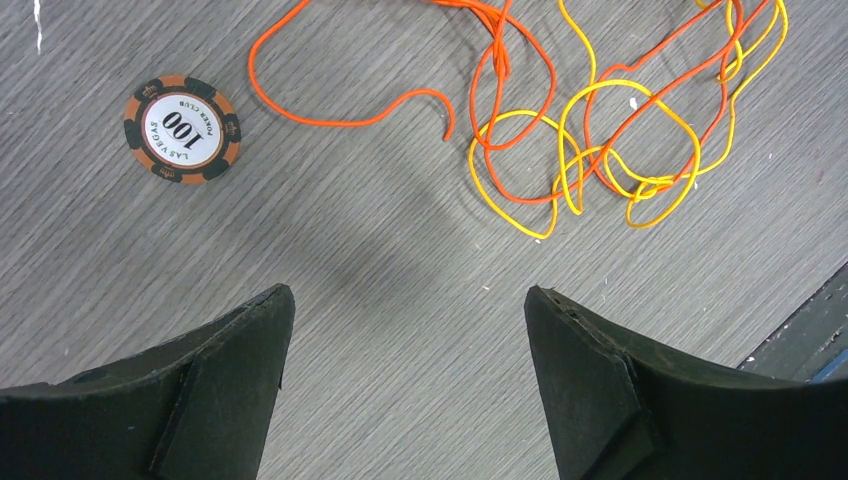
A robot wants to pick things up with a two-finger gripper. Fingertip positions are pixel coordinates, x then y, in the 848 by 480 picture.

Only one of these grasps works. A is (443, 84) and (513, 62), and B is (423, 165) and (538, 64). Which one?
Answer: A

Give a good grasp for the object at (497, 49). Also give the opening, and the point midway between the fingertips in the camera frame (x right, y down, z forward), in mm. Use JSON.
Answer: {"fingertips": [[443, 151], [519, 97]], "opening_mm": 41, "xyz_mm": [25, -50, 186]}

